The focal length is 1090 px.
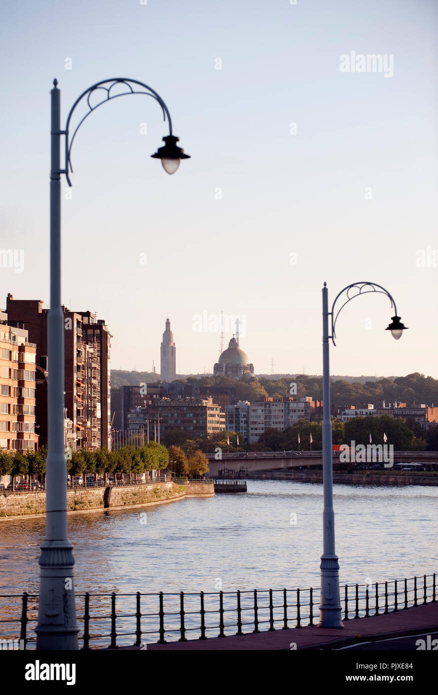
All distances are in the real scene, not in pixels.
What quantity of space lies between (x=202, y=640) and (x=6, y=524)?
5985 centimetres

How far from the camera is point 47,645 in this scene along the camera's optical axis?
45.6 feet

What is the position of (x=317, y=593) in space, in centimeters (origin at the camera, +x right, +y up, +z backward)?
(406, -1011, -4466)

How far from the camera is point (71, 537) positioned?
7200 centimetres

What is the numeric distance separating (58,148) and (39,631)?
21.0 feet

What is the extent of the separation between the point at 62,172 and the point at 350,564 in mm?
44165

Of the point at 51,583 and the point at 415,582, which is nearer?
the point at 51,583

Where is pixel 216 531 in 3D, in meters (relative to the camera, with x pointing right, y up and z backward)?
(-0.16, -13.38, -79.06)

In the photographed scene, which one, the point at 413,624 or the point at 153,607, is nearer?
the point at 413,624

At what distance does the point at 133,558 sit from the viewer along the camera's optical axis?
59781mm

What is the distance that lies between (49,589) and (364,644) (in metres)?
9.49

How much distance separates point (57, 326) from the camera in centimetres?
1476

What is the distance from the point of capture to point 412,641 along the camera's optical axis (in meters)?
22.2

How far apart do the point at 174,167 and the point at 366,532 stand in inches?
2560

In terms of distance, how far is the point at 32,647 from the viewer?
29922mm

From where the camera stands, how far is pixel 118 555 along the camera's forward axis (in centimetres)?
6109

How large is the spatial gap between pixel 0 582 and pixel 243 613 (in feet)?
46.7

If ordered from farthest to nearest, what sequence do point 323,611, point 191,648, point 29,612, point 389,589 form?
point 389,589 → point 29,612 → point 323,611 → point 191,648

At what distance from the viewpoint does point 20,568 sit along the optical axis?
176ft

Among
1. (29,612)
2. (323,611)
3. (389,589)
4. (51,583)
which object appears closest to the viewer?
(51,583)

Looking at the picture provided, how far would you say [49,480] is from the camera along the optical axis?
14477 millimetres

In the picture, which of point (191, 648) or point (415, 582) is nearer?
point (191, 648)
